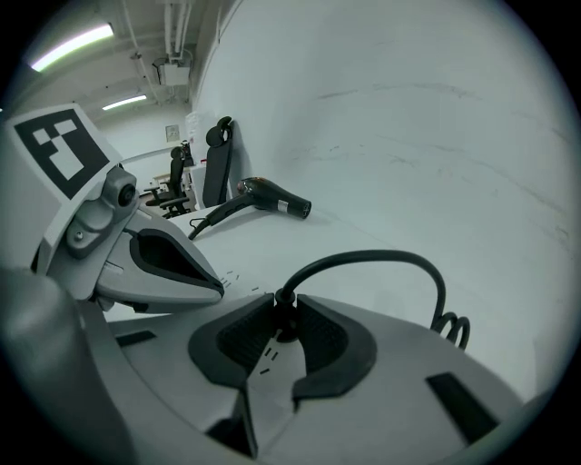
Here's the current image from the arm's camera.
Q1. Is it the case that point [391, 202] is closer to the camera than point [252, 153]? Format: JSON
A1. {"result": true}

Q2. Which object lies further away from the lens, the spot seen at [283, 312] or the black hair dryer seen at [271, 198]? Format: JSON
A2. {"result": "black hair dryer"}

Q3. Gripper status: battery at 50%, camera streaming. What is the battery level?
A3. 50%

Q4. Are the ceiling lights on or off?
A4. The ceiling lights are on.

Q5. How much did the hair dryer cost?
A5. Can't tell from the photo.

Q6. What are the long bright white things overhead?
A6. They are ceiling lights.

